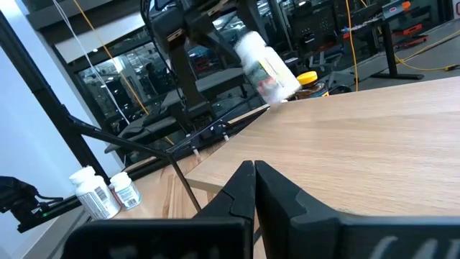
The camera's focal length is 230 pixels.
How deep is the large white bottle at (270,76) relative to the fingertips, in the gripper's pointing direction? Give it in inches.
The large white bottle at (270,76) is 8.4 inches ahead.
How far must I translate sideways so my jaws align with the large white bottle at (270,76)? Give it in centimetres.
3.6 centimetres to the right, roughly.
